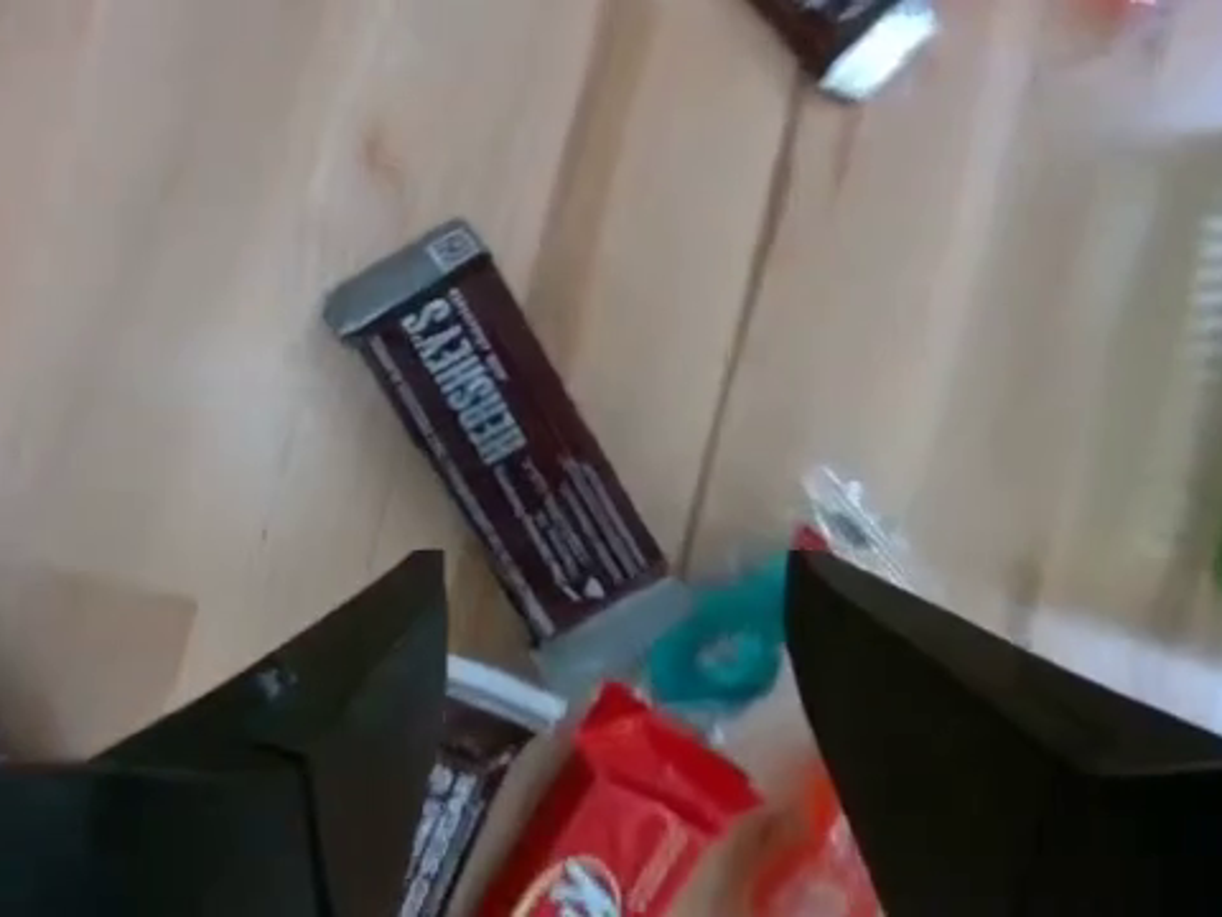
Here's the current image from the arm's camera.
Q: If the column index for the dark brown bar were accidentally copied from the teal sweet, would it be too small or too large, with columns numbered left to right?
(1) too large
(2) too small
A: (1)
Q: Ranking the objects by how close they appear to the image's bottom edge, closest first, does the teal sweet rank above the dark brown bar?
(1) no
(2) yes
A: (2)
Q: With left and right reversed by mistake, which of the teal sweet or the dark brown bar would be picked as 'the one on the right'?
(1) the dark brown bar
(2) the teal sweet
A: (1)
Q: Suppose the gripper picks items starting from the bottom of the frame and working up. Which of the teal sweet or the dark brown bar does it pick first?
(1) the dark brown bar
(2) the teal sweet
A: (2)
